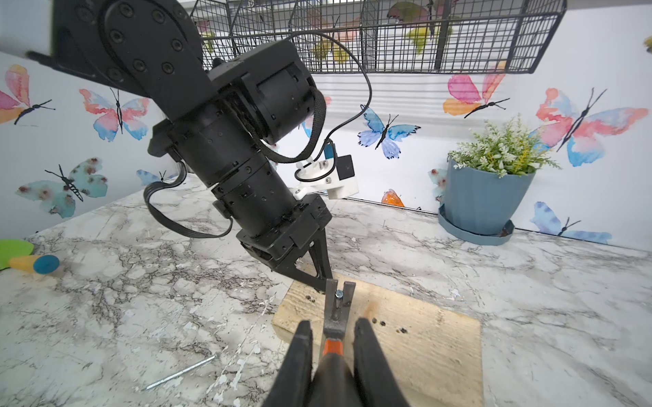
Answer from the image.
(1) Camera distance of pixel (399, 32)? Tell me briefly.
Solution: Pixel (399, 32) lies at roughly 444 mm from the camera.
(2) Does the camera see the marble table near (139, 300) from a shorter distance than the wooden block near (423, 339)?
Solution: nope
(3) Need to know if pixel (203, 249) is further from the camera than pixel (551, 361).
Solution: yep
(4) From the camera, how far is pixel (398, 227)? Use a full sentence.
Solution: In this image, the depth of pixel (398, 227) is roughly 465 mm.
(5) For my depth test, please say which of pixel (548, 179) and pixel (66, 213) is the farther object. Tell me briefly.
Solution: For pixel (548, 179) versus pixel (66, 213), the deeper object is pixel (66, 213).
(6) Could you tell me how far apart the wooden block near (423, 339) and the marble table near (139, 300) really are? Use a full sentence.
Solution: Measured point to point, the wooden block near (423, 339) and the marble table near (139, 300) are 360 mm apart.
